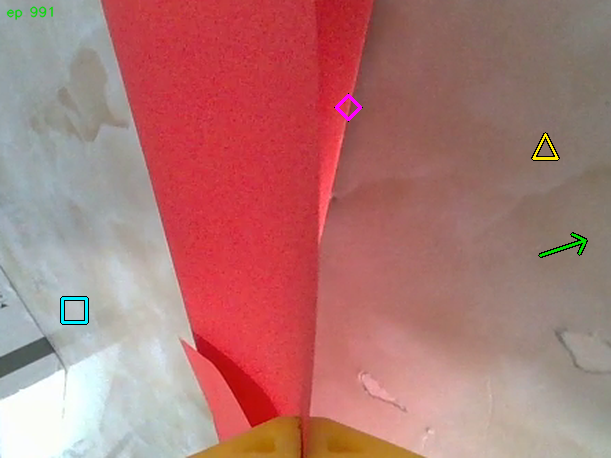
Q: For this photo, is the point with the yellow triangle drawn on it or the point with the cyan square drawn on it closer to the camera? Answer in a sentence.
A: The closer one is the point with the yellow triangle drawn on it.
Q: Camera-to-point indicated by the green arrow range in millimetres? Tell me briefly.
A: Looks like 81 millimeters.
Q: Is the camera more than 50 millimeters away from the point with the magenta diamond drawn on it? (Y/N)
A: Y
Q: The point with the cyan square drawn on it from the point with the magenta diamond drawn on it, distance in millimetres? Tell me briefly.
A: Roughly 208 millimeters in a straight line.
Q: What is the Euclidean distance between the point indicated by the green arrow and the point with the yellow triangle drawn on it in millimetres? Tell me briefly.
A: About 15 millimeters, straight-line.
